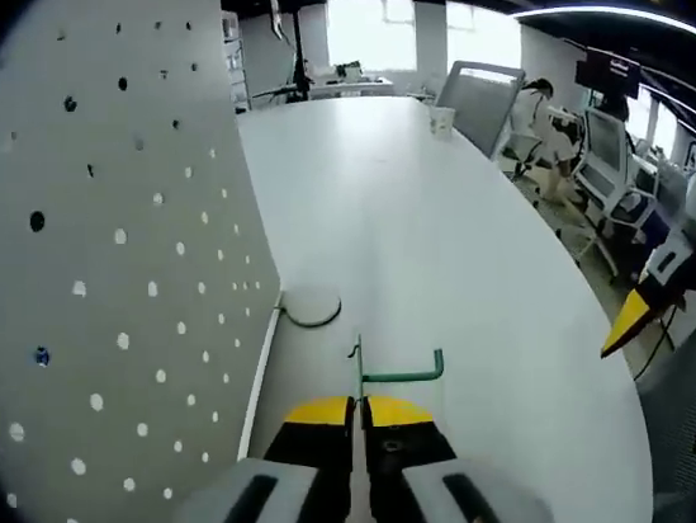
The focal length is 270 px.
(1) How far is the surface at (436, 238) located from the surface at (391, 427)? (in cm) No need to be exact. Answer in JSON.
Solution: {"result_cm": 27}
(2) Looking at this photo, what's the depth of the surface at (463, 427)? (in cm) No need to be exact. Answer in JSON.
Solution: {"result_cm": 15}
(3) checking depth order, the surface at (254, 218) or the surface at (432, 163) nearer the camera? Answer in JSON.
Solution: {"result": "surface at (254, 218)"}
(4) Does the surface at (420, 56) sit beyond the 200 centimetres mark from the camera? Answer in JSON.
Solution: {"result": true}
(5) Find the distance between the surface at (436, 238) and the camera. (in cm) No need to be exact. Answer in JSON.
Solution: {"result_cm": 31}
(6) Less than 20 centimetres from the camera: is that where the surface at (391, 427) is? Answer in JSON.
Solution: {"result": true}
